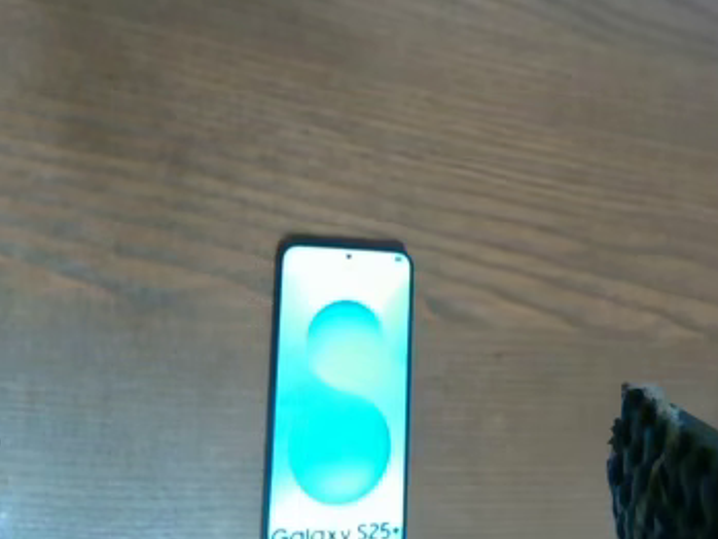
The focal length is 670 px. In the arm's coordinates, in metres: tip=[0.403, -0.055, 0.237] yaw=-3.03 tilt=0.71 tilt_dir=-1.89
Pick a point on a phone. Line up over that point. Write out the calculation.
Phone: pixel (293, 430)
Going straight down, the gripper lands at: (138, 351)
Offset right in the image ≈ 0.075 m
Offset up in the image ≈ -0.038 m
Image right, in the arm's axes = (cos(yaw), sin(yaw)) = (cos(-3.03), sin(-3.03)) = (-0.994, -0.111)
Image up, in the arm's axes = (-sin(yaw), cos(yaw)) = (0.111, -0.994)
Move = offset right * image right + offset up * image up = 0.075 * (-0.994, -0.111) + (-0.038) * (0.111, -0.994) = (-0.079, 0.029) m
Goal = tip + move = (0.403, -0.055) + (-0.079, 0.029) = (0.324, -0.026) m
Length of the move = sqrt((-0.079)^2 + 0.029^2) = 0.084 m
Lined up already (within 0.02 m)? 0.084 >= 0.02, so no
